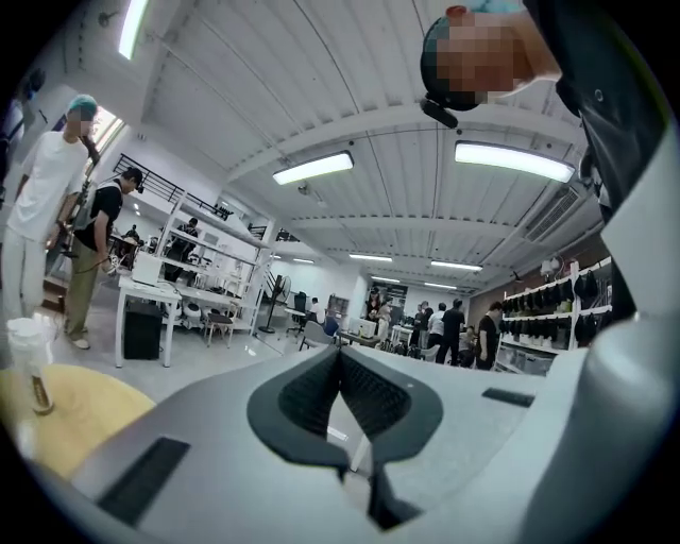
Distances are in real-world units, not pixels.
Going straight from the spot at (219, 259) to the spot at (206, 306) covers 14.6 feet.
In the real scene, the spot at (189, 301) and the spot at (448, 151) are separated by 14.0 feet, point to point.
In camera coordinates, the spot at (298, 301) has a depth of 14.1 feet.
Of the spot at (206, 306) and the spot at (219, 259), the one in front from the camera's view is the spot at (206, 306).
